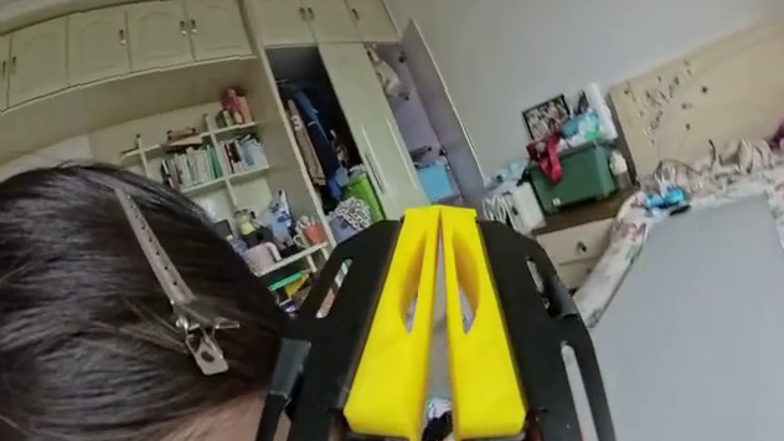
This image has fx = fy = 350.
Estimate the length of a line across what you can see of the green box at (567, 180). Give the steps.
Actual size ~ 68.8 cm
Opposite edges: (534, 191), (610, 166)
Size in the image = sqrt((610 - 534)**2 + (191 - 166)**2) = 80 px
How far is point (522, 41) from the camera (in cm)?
284.7
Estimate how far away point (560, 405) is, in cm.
6.0
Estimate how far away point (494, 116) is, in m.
3.26
